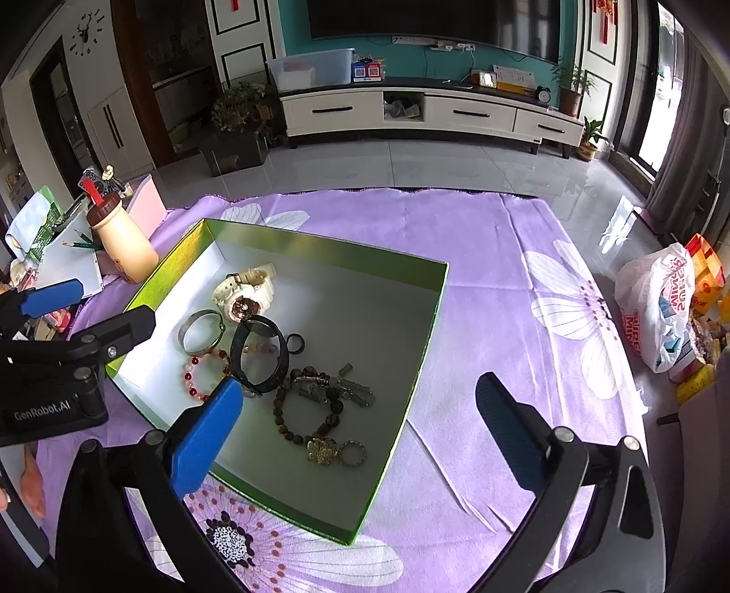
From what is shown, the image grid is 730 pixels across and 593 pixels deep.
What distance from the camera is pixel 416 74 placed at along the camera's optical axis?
55.78 inches

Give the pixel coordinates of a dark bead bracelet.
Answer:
(306, 413)

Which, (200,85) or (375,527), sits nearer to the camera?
(375,527)

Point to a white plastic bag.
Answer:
[657, 306]

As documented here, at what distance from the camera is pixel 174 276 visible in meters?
0.27

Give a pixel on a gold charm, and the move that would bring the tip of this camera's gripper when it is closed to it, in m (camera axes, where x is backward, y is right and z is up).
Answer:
(323,450), offset (-0.057, -0.029, -0.078)

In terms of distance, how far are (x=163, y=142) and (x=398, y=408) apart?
115.22 inches

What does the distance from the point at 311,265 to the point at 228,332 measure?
114mm

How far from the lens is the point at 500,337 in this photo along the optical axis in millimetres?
250

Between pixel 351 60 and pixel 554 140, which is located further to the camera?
pixel 554 140

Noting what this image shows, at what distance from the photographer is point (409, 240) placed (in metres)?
0.34

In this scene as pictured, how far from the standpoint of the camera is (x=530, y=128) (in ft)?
4.42

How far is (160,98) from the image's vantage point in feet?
5.58

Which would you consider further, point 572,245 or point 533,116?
point 533,116

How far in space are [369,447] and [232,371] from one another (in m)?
0.13

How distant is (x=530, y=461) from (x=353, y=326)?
0.704ft

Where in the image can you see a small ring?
(352, 453)

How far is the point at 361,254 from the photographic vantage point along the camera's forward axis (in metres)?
0.24

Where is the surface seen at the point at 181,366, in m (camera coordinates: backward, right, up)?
(-0.247, -0.190, -0.074)

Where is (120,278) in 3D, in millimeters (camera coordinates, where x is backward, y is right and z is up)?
(-347, -410, 30)

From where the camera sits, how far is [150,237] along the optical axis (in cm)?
40.3
